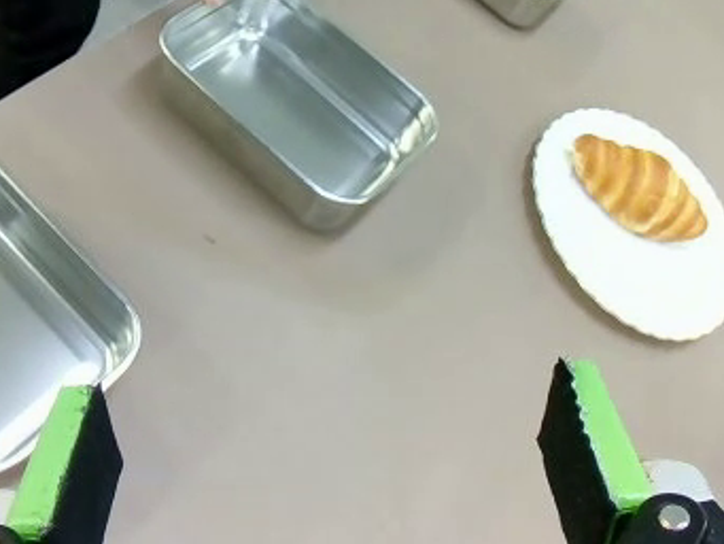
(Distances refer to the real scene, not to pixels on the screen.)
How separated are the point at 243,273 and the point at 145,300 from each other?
0.067m

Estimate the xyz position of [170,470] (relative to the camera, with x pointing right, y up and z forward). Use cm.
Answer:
(-10.6, -11.4, 41.8)

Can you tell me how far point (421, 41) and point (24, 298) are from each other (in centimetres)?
40.4

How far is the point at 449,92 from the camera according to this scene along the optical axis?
0.634 m

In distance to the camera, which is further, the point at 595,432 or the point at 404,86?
the point at 404,86

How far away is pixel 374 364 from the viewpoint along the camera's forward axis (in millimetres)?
496

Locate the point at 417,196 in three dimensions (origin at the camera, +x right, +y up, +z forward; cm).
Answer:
(4.1, 5.5, 57.0)

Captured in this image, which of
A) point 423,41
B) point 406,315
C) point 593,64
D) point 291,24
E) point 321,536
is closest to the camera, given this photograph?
point 321,536

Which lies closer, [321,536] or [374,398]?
[321,536]

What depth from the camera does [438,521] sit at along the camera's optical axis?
464mm

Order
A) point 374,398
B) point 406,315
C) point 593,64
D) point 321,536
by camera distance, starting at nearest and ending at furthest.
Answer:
point 321,536 → point 374,398 → point 406,315 → point 593,64

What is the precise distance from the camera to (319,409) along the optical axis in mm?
469

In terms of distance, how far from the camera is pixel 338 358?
0.488m

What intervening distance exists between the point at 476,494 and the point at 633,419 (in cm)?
15.2

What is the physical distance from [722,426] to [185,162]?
0.474 metres

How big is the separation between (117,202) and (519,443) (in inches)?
12.22

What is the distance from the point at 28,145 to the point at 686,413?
1.735 ft

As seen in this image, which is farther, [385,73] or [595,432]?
[385,73]

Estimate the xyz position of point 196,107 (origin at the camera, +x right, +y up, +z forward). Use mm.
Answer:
(-109, 109, 495)

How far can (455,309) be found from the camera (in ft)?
1.765

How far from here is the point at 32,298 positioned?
1.396 feet

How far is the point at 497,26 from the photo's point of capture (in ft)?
2.304

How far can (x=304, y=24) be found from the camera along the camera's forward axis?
55.4 cm
